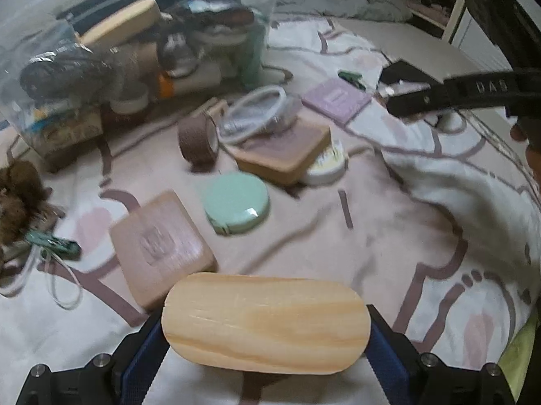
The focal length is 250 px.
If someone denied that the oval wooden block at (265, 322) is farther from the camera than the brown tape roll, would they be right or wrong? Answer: right
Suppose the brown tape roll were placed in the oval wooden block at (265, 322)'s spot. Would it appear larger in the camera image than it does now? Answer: yes
